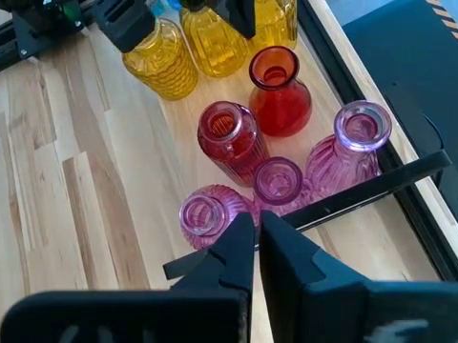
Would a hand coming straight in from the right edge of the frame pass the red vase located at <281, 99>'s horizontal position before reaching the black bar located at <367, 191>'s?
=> no
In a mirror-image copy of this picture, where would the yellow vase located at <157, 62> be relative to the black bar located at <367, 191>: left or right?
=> right
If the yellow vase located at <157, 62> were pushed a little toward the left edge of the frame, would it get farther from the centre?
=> yes
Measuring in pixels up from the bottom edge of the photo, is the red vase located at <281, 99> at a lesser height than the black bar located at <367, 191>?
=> no
